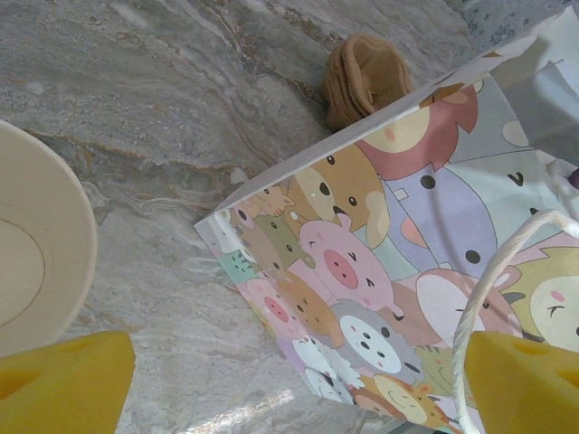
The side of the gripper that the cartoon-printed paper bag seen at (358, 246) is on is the right.
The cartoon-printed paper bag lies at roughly nineteen centimetres from the camera.
